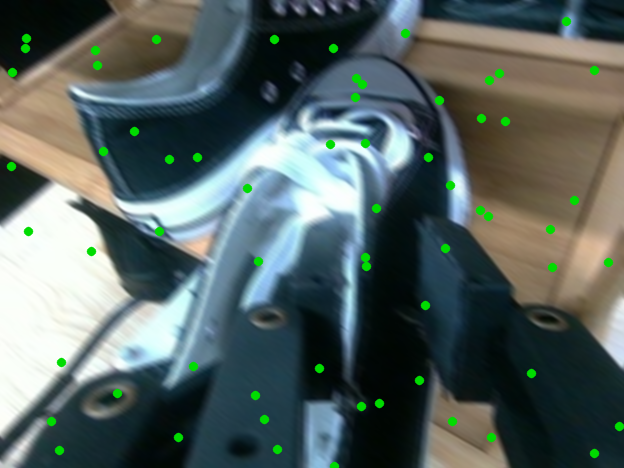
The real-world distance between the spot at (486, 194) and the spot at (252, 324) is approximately 0.162 m.
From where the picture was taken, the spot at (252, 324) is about 0.073 m away.
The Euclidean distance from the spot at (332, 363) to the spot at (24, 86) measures 0.411 m.
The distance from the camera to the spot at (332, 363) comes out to 0.079 m.
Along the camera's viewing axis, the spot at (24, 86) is 0.372 m out.
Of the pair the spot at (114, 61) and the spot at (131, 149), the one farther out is the spot at (114, 61).
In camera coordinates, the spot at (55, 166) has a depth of 0.290 m.
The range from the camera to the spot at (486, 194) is 0.200 m.
